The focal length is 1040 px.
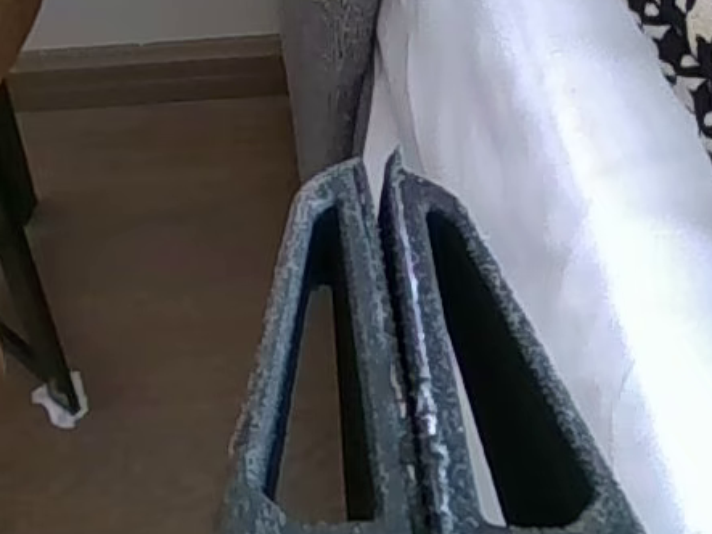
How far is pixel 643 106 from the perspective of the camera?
267 mm

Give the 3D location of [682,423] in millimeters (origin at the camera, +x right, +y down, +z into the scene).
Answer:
(70, 34, 231)

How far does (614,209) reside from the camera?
257 mm

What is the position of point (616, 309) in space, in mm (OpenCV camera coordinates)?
(60, 10, 247)

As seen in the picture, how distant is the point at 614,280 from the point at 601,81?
59mm

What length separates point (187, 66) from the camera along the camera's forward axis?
1028 mm

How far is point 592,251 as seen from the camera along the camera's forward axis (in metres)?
0.258

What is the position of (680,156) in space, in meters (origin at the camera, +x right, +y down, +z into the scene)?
(0.077, -0.027, 0.254)

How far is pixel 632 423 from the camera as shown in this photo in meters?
0.242

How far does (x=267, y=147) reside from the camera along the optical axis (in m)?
1.025

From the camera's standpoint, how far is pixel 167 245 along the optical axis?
3.180ft

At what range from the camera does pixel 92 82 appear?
102.9cm

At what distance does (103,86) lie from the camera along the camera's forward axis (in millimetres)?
1032
